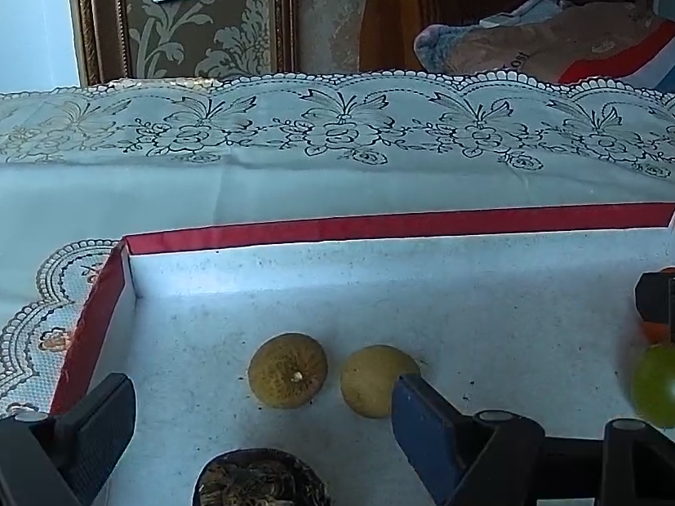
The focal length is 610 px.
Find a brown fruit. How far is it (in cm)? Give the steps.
Location: (286, 371)
Edges: (258, 399), (316, 342)
Span in pixels = sqrt((316 - 258)^2 + (399 - 342)^2) = 81 px
True span: about 3.0 cm
Distance = focal length * true span / span in pixels = 610 * 3.0 / 81 = 22.6 cm
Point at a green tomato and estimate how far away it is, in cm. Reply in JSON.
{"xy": [672, 379], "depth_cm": 19.0}
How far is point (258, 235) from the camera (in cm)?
28.7
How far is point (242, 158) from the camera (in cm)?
44.3
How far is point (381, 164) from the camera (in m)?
0.426
